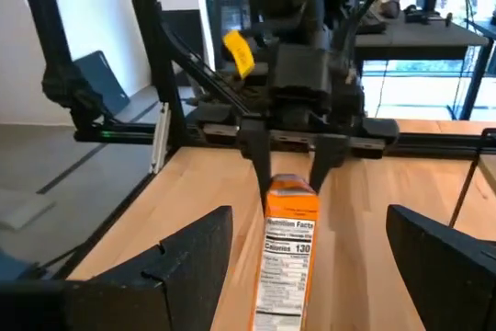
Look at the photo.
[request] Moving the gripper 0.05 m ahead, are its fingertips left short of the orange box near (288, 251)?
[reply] Yes.
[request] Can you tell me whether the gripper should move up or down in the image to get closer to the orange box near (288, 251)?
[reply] Down.
